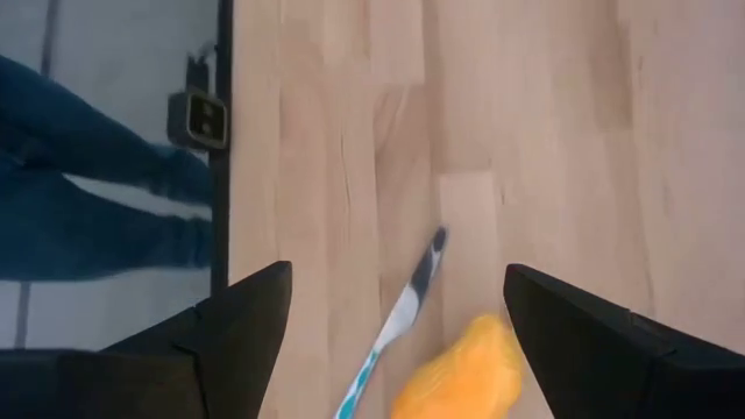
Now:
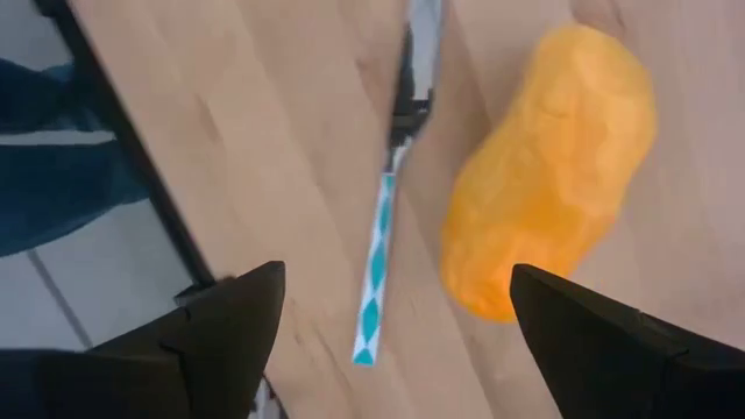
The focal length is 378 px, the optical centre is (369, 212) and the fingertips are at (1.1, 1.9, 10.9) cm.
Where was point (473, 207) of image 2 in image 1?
[415, 396]
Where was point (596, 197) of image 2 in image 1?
out of view
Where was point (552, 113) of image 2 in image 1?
[469, 362]
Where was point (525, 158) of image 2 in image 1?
[448, 380]
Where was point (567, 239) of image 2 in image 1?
out of view
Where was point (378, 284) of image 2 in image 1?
out of view
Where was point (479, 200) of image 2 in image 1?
[419, 394]
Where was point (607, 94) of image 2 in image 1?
[497, 364]
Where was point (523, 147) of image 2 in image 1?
[450, 373]
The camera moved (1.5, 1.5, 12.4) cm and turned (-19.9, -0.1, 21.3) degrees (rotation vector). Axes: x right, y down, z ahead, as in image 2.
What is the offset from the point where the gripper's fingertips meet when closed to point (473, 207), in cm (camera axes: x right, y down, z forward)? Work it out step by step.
Same point in image 1: (415, 396)
Lens distortion: small
With the camera's turn undone = (415, 396) rotated by (19.9, 0.1, -21.3) degrees = (447, 229)
Parallax in x = 447 - 473 = -26 px
Pixels from centre = 447 - 369 = 78 px
Depth = (focal length * move right - pixels from centre * move ahead) / parallax = (378 * 1.5 - 78 * 12.4) / (-26) = (567 - 967.2) / (-26) = -400.2 / (-26) = 15.4 cm
Right of the camera = (x - centre x) * depth / focal length = (473 - 369) * 15.4 / 378 = 4.2 cm
Down from the camera = (y - centre y) * depth / focal length = (207 - 212) * 15.4 / 378 = -0.2 cm
Offset = (right, down, depth) - fingertips = (4.2, -0.2, 15.4) - (1.1, 1.9, 10.9) = (3.1, -2.1, 4.5) cm
Would closing now pinch that exact spot? no
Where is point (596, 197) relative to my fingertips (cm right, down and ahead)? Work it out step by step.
Same point in image 1: out of view, so can't triangulate
Depth by eye ≈ 12.9 cm
Right of the camera = (x - centre x) * depth / focal length = (596 - 369) * 12.9 / 378 = 7.7 cm
Down from the camera = (y - centre y) * depth / focal length = (197 - 212) * 12.9 / 378 = -0.5 cm
Offset = (right, down, depth) - fingertips = (7.7, -0.5, 12.9) - (1.1, 1.9, 10.9) = (6.6, -2.4, 2.0) cm
Would closing now pinch that exact spot? no
